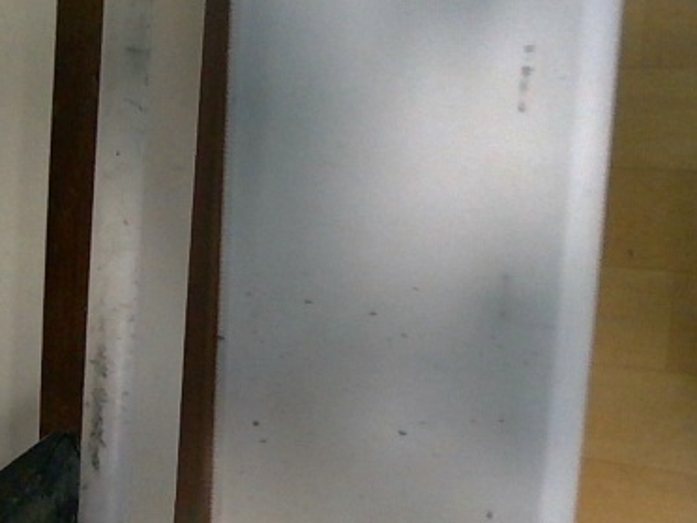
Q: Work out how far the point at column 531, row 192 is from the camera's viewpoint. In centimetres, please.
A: 23.4
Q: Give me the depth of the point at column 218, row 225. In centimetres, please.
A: 26.1
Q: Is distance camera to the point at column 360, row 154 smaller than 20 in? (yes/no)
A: Yes.
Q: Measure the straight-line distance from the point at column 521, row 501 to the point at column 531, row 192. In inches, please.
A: 3.8
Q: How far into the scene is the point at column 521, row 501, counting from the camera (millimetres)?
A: 228
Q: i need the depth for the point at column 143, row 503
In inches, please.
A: 3.9
